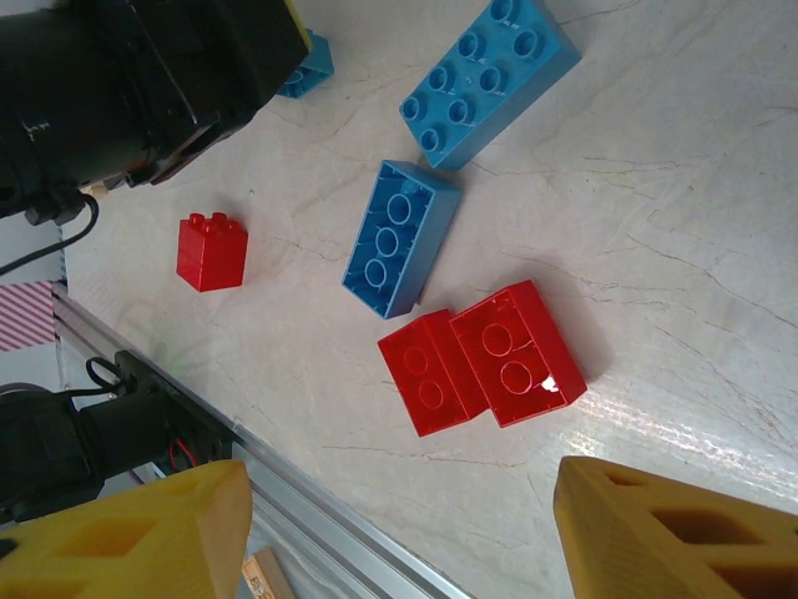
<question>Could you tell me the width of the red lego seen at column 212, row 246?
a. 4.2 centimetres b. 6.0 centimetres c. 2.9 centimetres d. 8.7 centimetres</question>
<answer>a</answer>
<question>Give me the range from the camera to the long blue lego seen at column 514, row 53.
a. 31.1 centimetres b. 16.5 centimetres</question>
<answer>b</answer>
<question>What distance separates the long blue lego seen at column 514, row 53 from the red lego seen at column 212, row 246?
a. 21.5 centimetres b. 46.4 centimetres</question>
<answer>a</answer>
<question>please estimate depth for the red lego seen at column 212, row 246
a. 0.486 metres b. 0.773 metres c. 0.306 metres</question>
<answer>c</answer>
